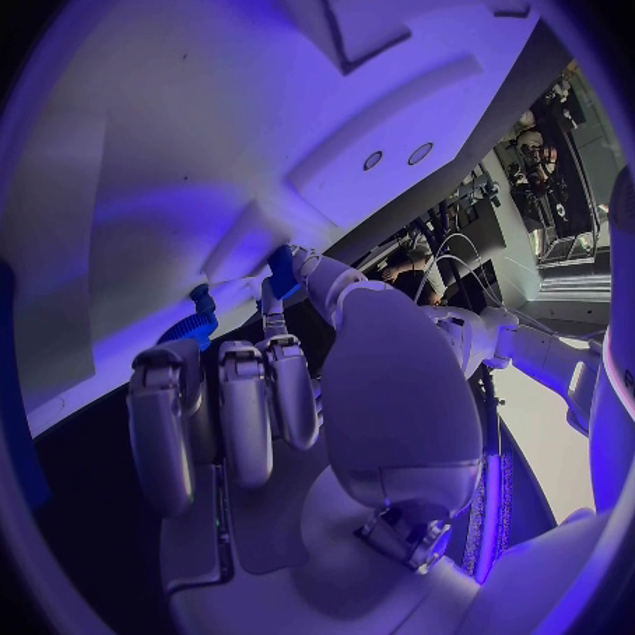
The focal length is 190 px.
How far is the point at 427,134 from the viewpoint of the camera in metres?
0.08

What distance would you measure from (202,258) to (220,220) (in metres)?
0.03

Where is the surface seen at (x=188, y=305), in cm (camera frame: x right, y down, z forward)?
(-9.7, -0.8, 12.1)

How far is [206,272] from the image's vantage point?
0.10 m

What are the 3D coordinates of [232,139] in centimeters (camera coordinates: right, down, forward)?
(-2.7, -4.6, 4.7)

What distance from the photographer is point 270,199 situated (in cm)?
8.4

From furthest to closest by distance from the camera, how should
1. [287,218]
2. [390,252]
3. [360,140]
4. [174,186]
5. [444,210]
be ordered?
[390,252] > [444,210] > [287,218] > [360,140] > [174,186]

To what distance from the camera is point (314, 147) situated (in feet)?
0.23

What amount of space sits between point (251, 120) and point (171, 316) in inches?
4.81

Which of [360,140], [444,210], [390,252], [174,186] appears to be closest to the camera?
[174,186]

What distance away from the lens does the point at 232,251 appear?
0.303 feet

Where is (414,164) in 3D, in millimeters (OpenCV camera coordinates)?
(75, -96, 117)

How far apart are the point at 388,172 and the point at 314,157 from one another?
6.5 centimetres

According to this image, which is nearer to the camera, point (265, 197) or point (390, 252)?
point (265, 197)

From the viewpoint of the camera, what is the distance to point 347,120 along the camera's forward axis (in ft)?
0.21

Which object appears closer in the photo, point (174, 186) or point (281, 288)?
point (174, 186)

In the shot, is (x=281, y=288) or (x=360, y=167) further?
(x=281, y=288)

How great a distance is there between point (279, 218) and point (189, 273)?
0.06 metres

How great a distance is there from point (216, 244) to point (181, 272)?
0.02 meters

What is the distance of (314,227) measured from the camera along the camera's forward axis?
13.8 centimetres

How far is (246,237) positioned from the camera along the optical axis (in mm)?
91

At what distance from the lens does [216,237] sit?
0.272 feet

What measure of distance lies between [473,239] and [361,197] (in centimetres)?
140.7
